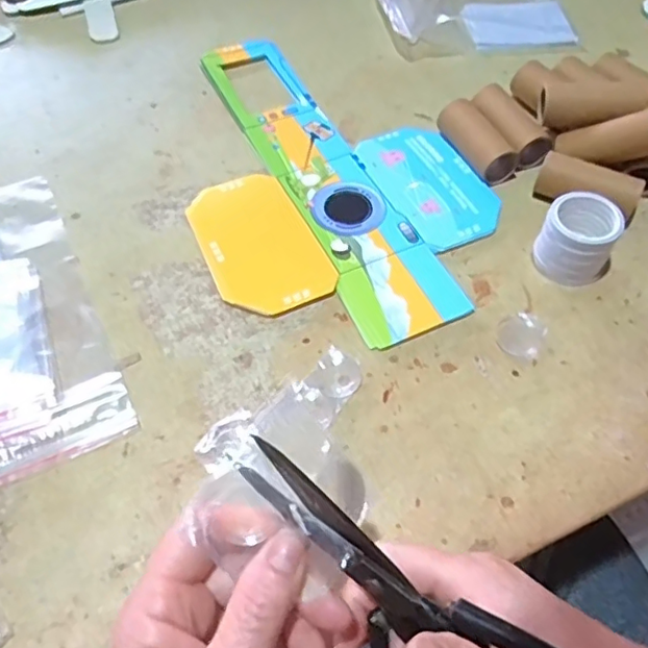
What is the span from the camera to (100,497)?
346 mm

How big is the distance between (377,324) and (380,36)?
34.8 cm

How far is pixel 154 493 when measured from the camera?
0.346m

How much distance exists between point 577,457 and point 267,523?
206 millimetres

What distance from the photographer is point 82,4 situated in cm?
62.1

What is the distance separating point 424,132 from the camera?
1.676 feet

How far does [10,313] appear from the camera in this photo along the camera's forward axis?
1.332 feet

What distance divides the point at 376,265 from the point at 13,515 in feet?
0.895

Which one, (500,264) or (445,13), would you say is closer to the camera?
(500,264)

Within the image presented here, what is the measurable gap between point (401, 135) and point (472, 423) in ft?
0.851

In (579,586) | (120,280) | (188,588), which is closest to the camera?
(188,588)

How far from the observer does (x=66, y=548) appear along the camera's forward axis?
12.95 inches

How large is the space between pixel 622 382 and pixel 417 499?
0.154 meters

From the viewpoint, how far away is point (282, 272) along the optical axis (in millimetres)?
429

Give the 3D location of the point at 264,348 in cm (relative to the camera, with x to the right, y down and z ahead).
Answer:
(-3.9, 1.6, 40.0)

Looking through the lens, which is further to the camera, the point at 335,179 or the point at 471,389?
the point at 335,179

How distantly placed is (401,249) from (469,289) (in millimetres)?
56

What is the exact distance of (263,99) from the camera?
539 millimetres

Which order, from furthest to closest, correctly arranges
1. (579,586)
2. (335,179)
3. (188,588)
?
1. (579,586)
2. (335,179)
3. (188,588)

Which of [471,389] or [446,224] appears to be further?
[446,224]

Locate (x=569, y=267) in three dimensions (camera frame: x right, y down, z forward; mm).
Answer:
(165, -38, 413)

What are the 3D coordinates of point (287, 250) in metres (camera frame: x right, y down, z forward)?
(-0.027, -0.053, 0.439)

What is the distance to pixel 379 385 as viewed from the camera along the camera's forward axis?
384 mm
